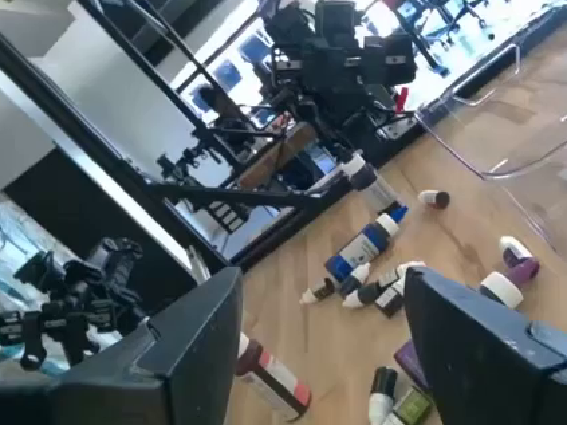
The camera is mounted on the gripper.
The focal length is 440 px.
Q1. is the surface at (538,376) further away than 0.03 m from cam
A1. Yes.

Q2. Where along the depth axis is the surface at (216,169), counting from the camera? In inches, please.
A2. 92.4 in.

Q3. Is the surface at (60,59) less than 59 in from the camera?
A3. No.

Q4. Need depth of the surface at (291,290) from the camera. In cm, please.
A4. 60.7 cm.

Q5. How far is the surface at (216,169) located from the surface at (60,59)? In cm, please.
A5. 203.9 cm.

